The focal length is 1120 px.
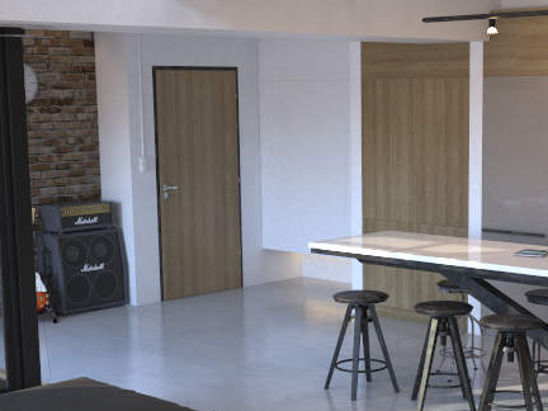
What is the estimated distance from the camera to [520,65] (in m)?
8.20

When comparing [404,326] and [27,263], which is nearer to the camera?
[27,263]

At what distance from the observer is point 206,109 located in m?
10.6

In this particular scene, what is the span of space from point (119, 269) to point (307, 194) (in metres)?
1.90

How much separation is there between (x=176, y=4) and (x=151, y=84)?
3845mm

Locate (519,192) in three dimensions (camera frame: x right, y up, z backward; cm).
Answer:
(183, 10, -829)

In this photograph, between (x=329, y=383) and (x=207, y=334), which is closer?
(x=329, y=383)

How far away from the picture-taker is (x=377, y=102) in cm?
924

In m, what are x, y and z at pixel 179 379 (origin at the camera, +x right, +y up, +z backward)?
(-0.63, -1.17, -7.52)

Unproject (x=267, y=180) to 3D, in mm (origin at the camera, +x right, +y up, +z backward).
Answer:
(-63, 238, -11083)

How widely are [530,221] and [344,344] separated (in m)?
1.67

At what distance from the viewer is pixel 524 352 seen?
6113mm

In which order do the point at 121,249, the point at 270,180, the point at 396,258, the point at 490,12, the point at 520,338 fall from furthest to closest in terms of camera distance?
the point at 270,180 > the point at 121,249 > the point at 490,12 > the point at 396,258 > the point at 520,338

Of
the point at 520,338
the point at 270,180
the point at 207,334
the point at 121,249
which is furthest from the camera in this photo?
the point at 270,180

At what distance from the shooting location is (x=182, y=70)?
10.4 meters

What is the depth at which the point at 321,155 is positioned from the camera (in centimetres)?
1052

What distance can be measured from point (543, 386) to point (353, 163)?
3.03m

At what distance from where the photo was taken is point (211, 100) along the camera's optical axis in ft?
34.9

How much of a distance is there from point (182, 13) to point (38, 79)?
3841 millimetres

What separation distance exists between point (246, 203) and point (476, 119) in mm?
3157

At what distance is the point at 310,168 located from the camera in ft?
34.9

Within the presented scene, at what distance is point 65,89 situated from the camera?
10.1m

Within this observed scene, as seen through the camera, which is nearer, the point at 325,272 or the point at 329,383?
the point at 329,383
